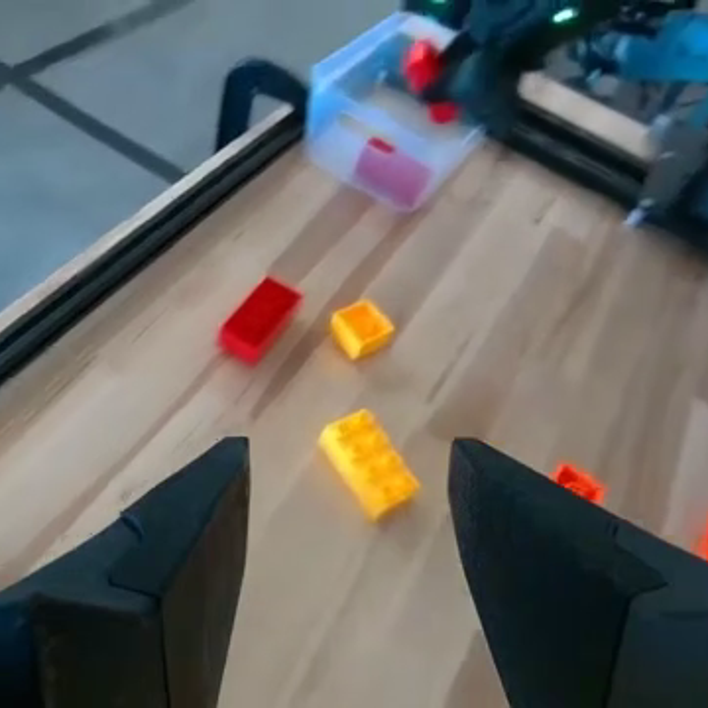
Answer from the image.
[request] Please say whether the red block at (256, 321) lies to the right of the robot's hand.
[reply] No
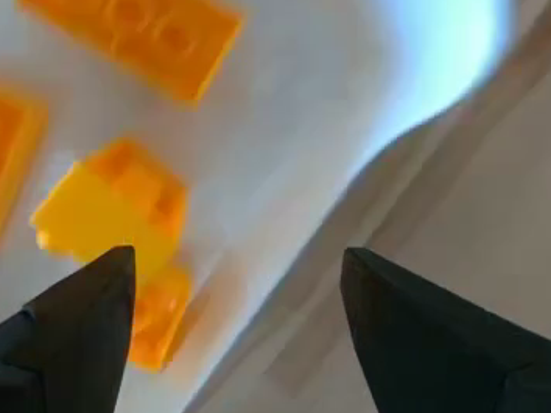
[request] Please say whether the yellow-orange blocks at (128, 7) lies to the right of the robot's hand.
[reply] No
